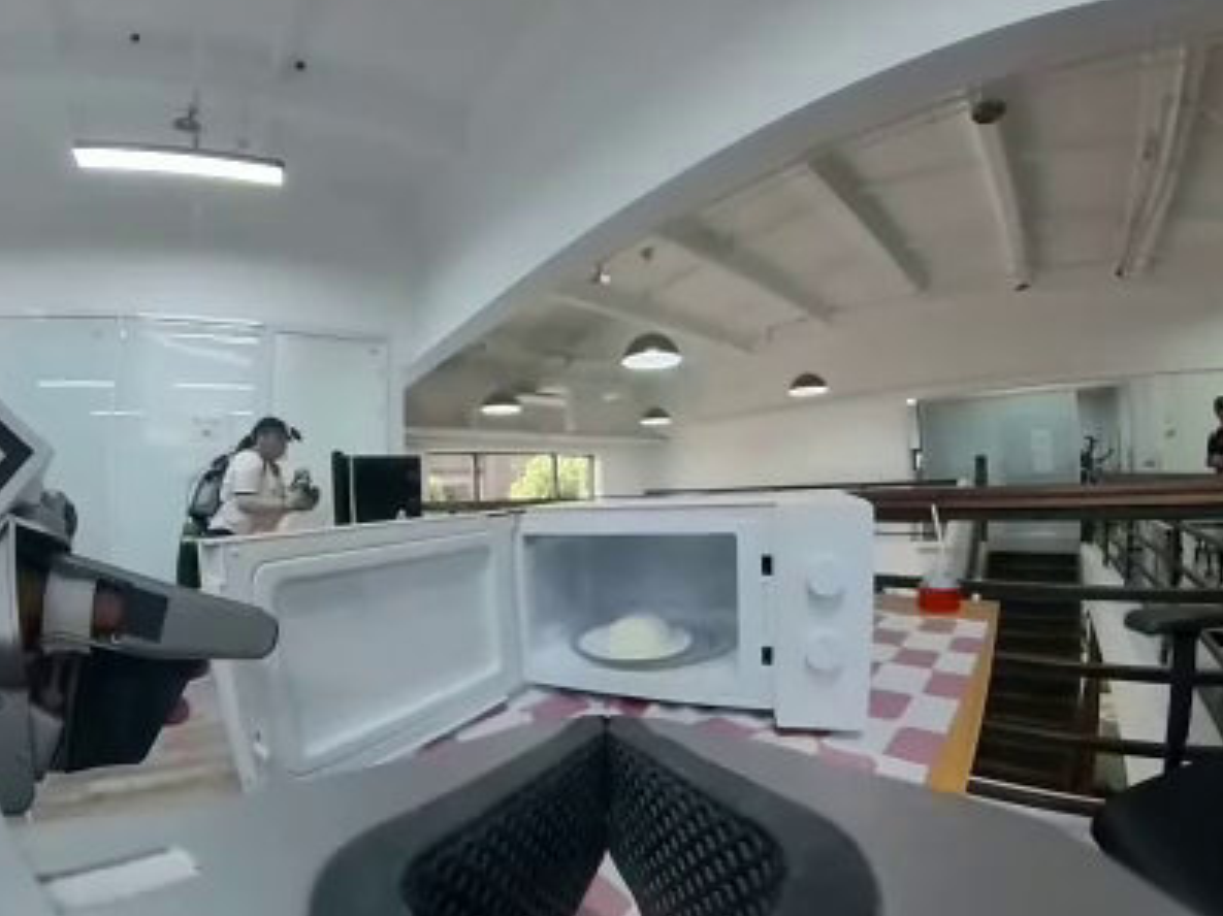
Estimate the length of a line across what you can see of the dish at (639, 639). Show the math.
Actual size ≈ 15.9 cm
Opposite edges: (580, 639), (692, 639)
Size in the image = 692 − 580 = 112 px
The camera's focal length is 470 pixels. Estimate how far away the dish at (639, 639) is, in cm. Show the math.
Depth = focal length × actual size / size in the image = 470 × 15.9 / 112 = 66.7 cm
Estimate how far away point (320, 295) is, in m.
3.181
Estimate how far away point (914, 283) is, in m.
4.422
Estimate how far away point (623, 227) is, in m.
1.910
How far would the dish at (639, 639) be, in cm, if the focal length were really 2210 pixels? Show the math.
Depth = focal length × actual size / size in the image = 2210 × 15.9 / 112 = 313.7 cm
